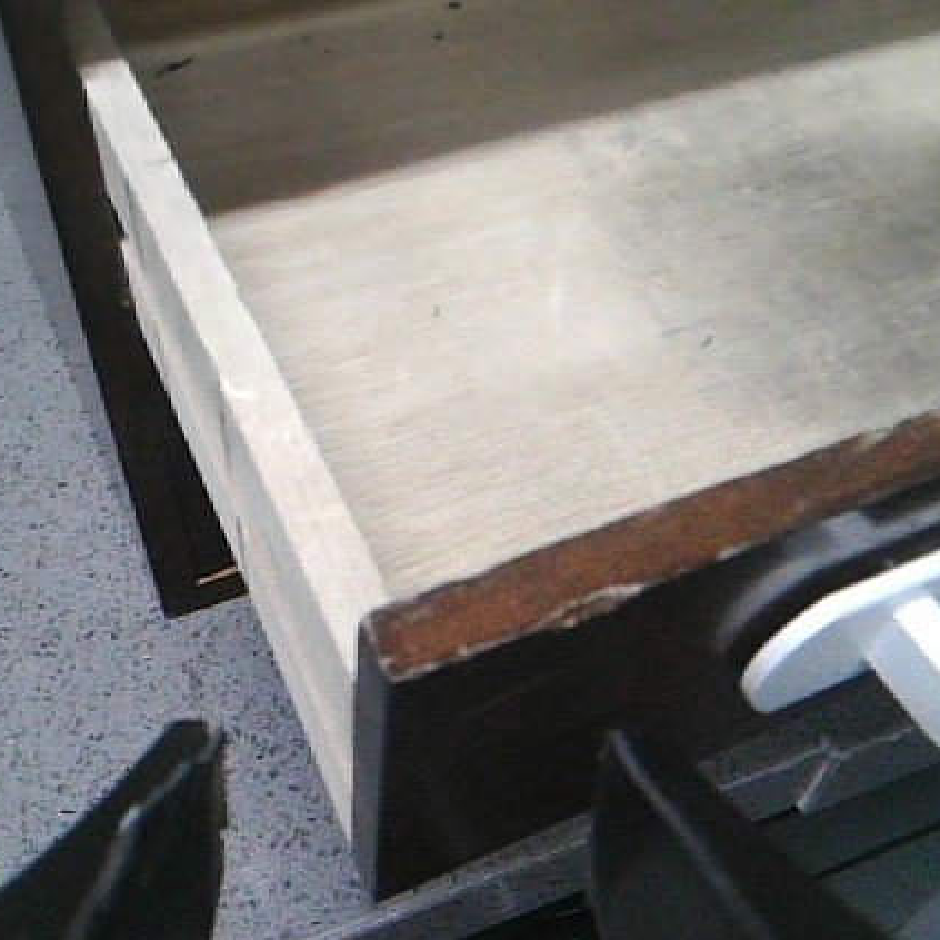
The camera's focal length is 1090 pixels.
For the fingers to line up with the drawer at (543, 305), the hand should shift 33 mm right.
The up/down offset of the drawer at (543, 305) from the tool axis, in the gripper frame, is 22 mm up.
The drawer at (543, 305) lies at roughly 258 mm from the camera.
